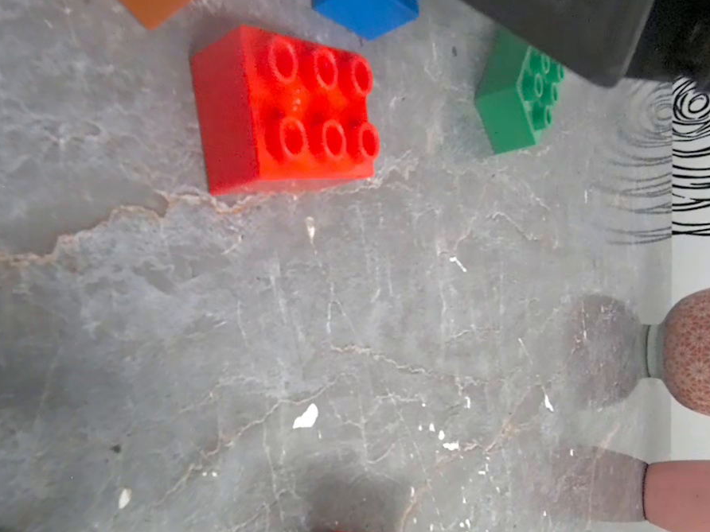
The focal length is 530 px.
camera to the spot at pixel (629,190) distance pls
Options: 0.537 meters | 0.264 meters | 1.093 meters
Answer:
0.537 meters
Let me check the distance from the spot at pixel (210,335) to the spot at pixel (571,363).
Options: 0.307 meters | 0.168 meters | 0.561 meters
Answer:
0.307 meters
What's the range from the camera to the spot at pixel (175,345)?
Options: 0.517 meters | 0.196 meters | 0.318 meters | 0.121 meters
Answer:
0.121 meters
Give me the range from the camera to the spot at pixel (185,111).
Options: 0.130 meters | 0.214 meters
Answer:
0.130 meters
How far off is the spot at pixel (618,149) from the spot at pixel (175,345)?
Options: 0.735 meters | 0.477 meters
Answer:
0.477 meters
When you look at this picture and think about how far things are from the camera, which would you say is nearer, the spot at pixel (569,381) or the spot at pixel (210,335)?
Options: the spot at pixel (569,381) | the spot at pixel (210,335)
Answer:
the spot at pixel (210,335)
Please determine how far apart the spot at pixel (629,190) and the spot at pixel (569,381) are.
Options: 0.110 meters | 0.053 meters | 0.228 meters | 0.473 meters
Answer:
0.228 meters
